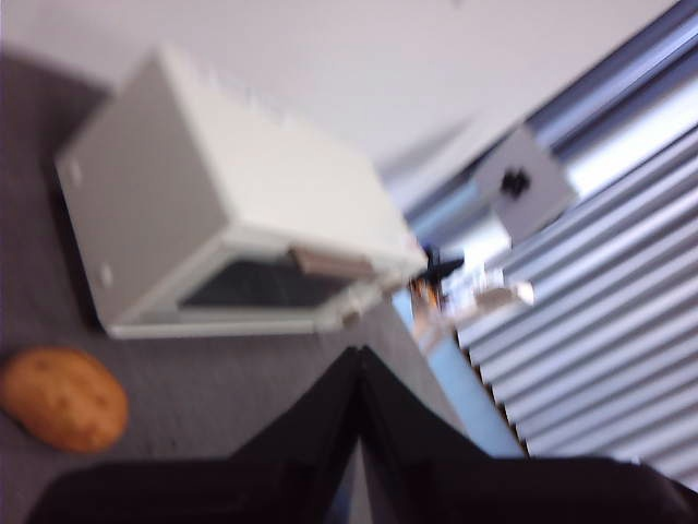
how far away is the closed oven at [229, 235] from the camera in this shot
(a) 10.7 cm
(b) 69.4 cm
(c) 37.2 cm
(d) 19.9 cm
c
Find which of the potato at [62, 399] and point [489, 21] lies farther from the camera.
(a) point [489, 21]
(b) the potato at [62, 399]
a
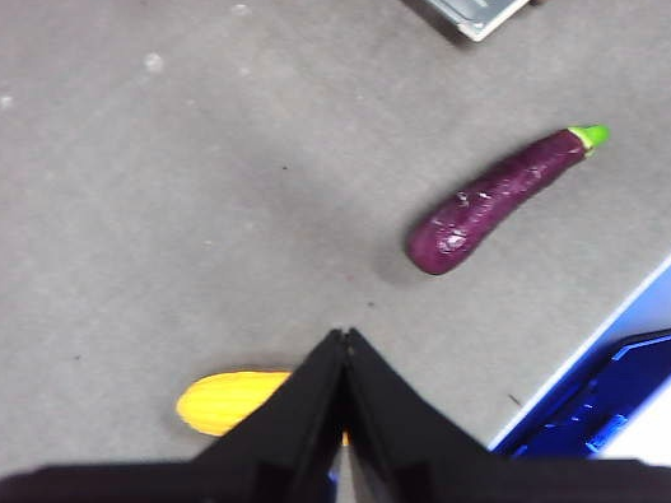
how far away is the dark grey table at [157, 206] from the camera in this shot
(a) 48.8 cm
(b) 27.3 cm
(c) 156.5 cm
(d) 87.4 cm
a
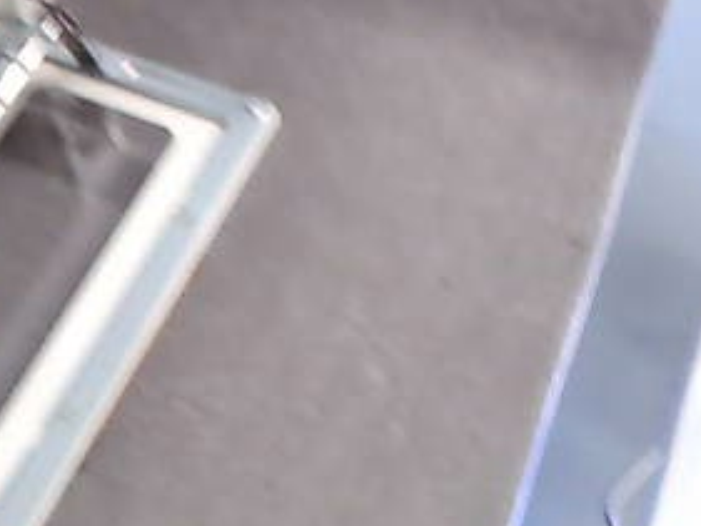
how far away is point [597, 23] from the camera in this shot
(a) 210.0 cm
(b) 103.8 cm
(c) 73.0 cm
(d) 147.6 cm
c
